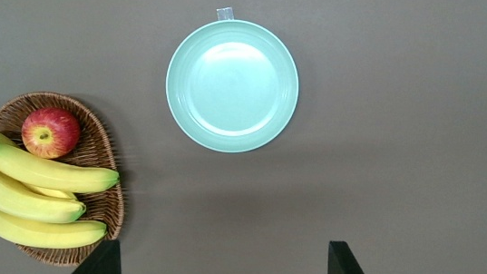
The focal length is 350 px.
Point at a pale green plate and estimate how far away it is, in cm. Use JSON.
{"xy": [231, 86], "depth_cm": 54.3}
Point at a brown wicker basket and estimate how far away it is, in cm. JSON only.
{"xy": [100, 157], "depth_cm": 55.0}
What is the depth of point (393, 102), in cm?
54.1
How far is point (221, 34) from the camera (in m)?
0.530
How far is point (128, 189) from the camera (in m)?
0.573
